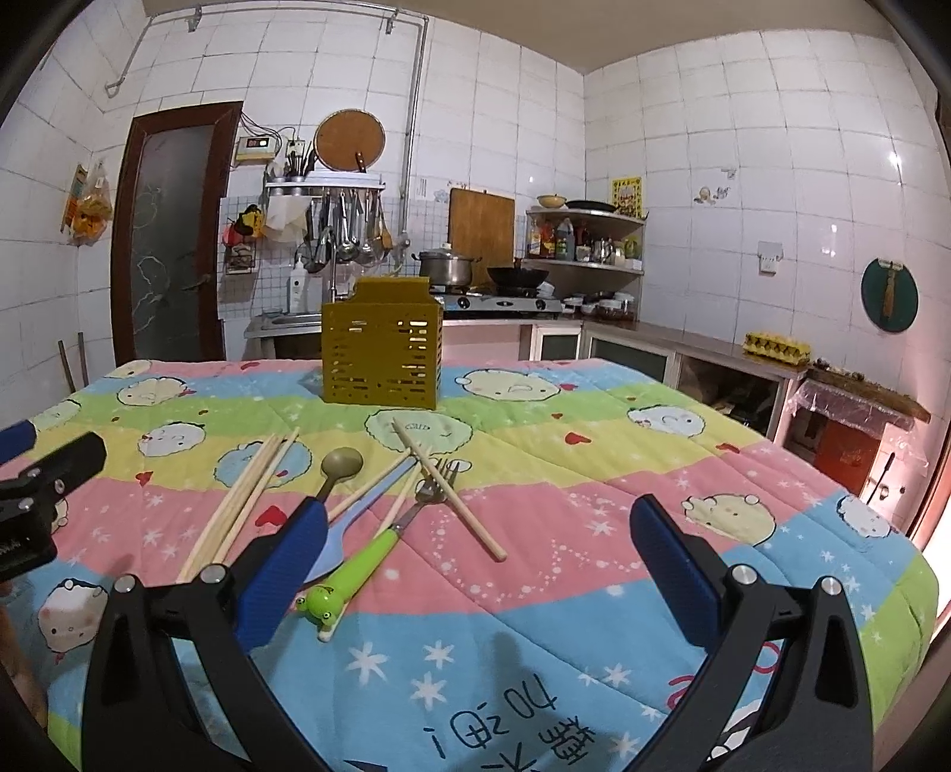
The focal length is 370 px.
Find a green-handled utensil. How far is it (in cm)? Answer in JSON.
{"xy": [325, 601], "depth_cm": 14.4}
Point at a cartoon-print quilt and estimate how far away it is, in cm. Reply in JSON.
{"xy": [550, 658], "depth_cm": 13.4}
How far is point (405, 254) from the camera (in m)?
1.757
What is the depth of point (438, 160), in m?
1.720
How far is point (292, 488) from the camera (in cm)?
25.4
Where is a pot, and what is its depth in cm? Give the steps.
Location: (447, 269)
Edges: (413, 254), (472, 276)
Span in pixels = √((472 − 413)² + (276 − 254)²) = 63 px
Actual span ≈ 28.3 cm
Distance from the camera = focal length × actual span ÷ span in pixels = 370 × 28.3 ÷ 63 = 166.2 cm
